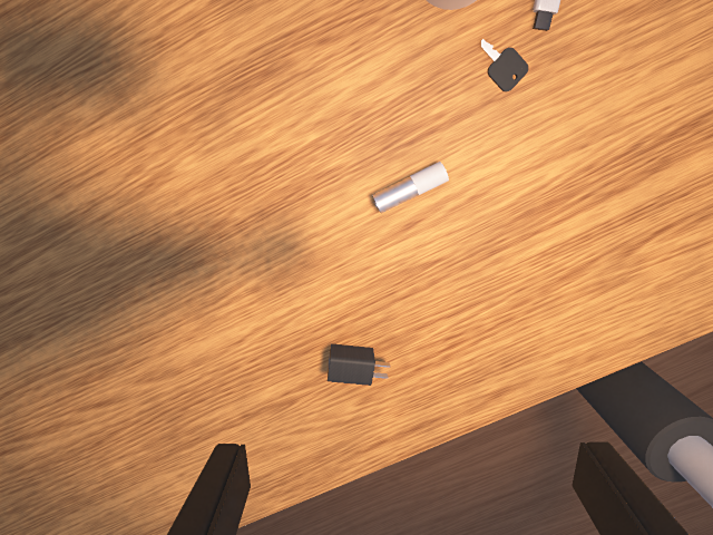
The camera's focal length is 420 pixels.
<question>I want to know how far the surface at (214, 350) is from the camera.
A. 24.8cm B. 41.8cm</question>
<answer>B</answer>
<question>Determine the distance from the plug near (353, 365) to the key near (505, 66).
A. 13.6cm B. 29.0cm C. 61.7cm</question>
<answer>B</answer>
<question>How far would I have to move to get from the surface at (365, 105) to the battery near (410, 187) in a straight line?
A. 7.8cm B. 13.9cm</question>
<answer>A</answer>
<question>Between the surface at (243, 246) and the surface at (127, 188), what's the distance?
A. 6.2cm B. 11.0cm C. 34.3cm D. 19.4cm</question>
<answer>B</answer>
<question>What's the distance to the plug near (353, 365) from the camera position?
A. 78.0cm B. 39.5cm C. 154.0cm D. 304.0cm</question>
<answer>B</answer>
